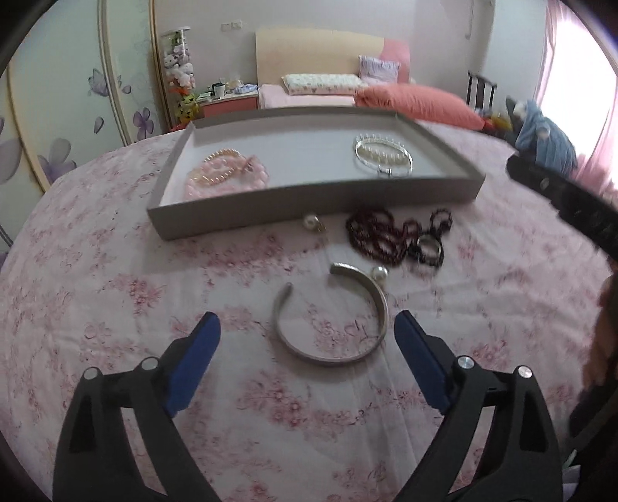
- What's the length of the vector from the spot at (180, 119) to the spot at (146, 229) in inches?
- 80.2 in
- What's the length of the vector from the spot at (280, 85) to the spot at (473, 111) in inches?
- 59.0 in
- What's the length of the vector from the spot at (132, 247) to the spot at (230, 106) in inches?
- 71.8 in
